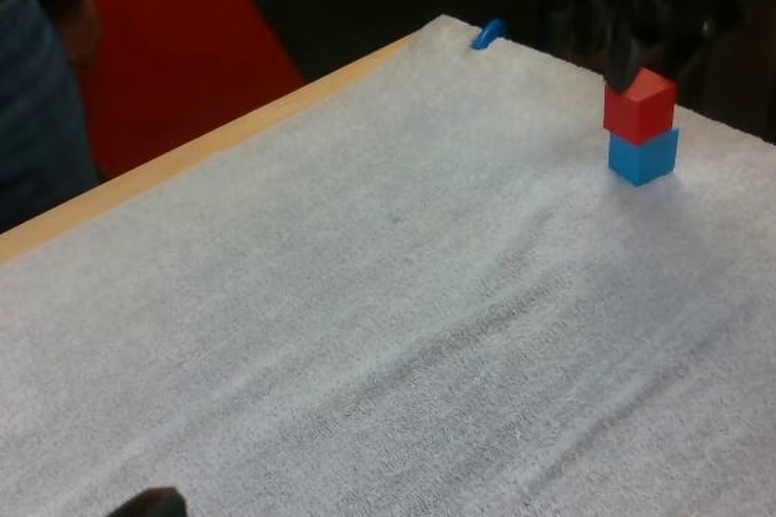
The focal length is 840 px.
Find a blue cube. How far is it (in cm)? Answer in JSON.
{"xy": [641, 165], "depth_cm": 68.4}
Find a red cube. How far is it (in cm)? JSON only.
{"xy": [638, 114], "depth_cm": 64.9}
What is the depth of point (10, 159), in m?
0.739
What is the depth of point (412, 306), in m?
0.605
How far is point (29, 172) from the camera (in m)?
0.756
